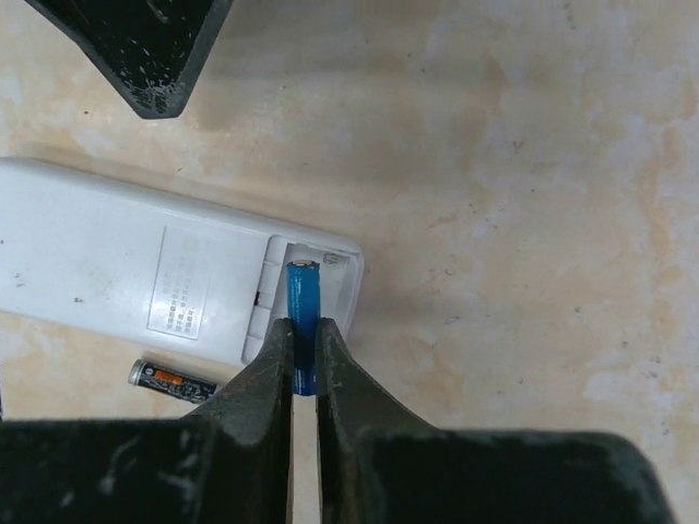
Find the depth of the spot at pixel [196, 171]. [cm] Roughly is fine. ~17 cm.
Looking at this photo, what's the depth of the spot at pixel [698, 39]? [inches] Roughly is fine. ~7 in.
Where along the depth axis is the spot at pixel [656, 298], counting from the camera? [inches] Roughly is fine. ~8 in.
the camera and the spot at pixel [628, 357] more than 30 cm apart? No.
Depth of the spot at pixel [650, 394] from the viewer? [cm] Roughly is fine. ~20 cm.
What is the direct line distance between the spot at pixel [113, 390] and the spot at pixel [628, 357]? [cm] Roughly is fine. ~21 cm.
